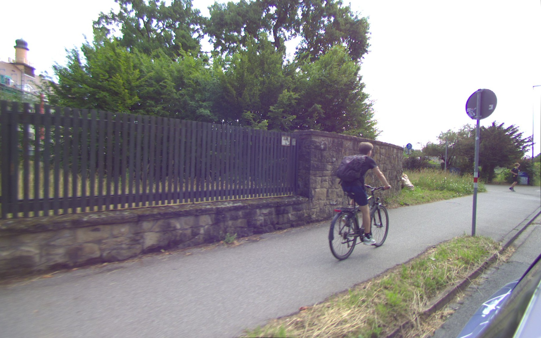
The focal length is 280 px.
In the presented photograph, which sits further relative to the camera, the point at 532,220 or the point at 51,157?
the point at 532,220

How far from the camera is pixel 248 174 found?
5.36 metres

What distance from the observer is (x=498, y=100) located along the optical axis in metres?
5.33

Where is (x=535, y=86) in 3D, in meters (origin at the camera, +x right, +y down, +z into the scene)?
(22.61, -6.44, 23.53)

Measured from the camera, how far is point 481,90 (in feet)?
18.2

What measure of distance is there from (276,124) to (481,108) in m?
10.2

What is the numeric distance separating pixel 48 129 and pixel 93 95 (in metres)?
13.8

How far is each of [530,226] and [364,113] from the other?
11.2 meters

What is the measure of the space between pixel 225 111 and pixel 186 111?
2235 millimetres

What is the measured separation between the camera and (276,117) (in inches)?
601

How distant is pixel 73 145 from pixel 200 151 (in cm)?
175

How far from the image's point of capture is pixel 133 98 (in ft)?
48.3

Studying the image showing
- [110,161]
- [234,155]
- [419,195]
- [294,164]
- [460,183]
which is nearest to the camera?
[110,161]

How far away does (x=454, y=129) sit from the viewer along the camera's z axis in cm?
2421

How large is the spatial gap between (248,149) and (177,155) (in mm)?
1379

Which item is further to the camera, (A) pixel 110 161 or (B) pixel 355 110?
(B) pixel 355 110

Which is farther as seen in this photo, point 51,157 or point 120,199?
point 120,199

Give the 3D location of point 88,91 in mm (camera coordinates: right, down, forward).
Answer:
(-9479, -3775, 14877)

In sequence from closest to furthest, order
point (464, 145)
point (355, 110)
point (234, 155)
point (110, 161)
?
point (110, 161) < point (234, 155) < point (355, 110) < point (464, 145)

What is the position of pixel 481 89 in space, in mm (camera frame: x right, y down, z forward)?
(4252, -1456, 5541)

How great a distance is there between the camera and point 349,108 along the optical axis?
61.6ft

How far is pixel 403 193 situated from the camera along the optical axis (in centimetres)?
1114

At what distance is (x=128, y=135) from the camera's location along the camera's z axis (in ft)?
12.9
